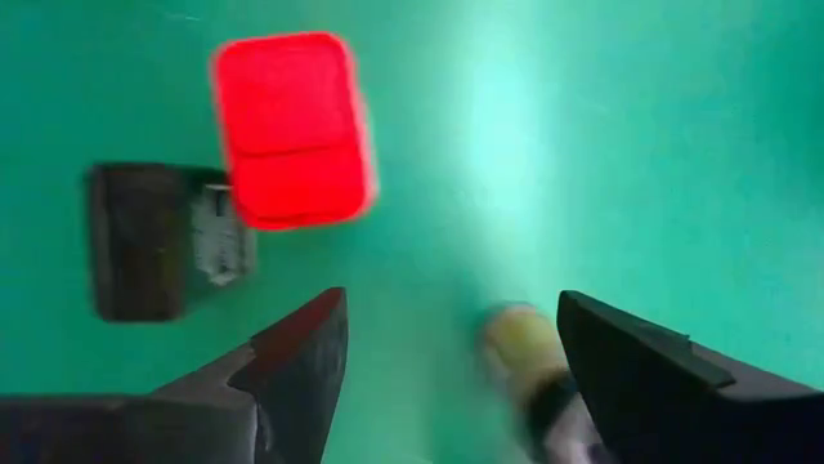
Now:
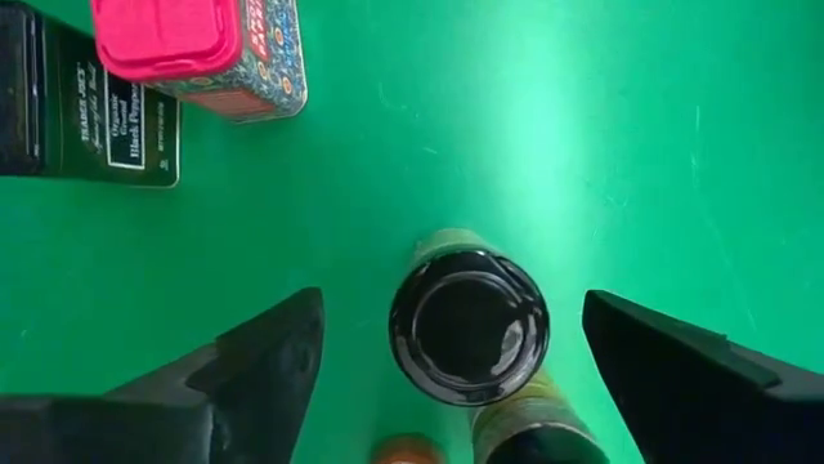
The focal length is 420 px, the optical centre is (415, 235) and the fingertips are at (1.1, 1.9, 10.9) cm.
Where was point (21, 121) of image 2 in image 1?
[167, 278]
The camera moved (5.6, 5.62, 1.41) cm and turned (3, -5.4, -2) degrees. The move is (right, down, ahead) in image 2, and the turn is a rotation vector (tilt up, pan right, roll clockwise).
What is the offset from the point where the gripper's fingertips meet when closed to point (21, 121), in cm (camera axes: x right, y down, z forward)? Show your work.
Same point in image 1: (167, 278)
Lens distortion: small
With the camera's turn undone = (167, 278) rotated by (-3, 5.4, 2) degrees = (215, 290)
Parallax in x = 215 - 21 = 194 px
Pixels from centre = 215 - 415 = -200 px
Depth = (focal length * move right - pixels from centre * move ahead) / parallax = (420 * 5.6 - (-200) * 1.41) / 194 = (2352 - (-282)) / 194 = 2634 / 194 = 13.6 cm
Right of the camera = (x - centre x) * depth / focal length = (21 - 415) * 13.6 / 420 = -12.8 cm
Down from the camera = (y - centre y) * depth / focal length = (121 - 235) * 13.6 / 420 = -3.7 cm
From the fingertips = (right, down, depth) - fingertips = (-12.8, -3.7, 13.6) - (1.1, 1.9, 10.9) = (-13.9, -5.6, 2.7) cm
If I closed now, would that point be between the fingertips? no
